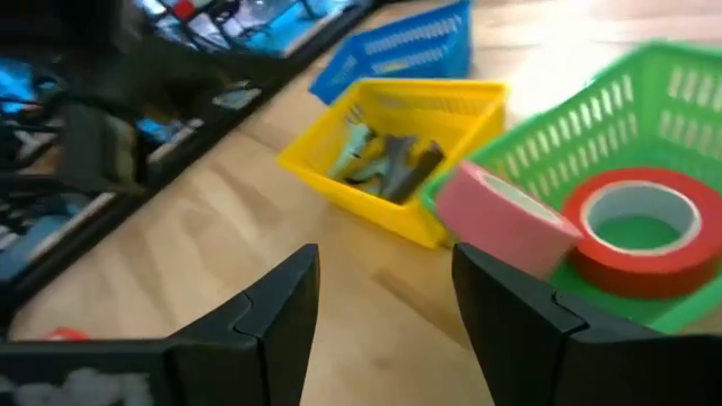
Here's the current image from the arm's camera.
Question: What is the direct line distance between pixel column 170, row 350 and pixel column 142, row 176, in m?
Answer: Roughly 0.168 meters

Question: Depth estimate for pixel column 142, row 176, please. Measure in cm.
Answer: Roughly 17.8 centimeters

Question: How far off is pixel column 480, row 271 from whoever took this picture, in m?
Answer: Roughly 0.094 meters

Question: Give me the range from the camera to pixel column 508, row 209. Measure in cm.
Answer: Roughly 15.1 centimeters

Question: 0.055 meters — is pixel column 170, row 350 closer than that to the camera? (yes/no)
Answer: Yes

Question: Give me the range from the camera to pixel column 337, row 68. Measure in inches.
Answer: Roughly 16.2 inches

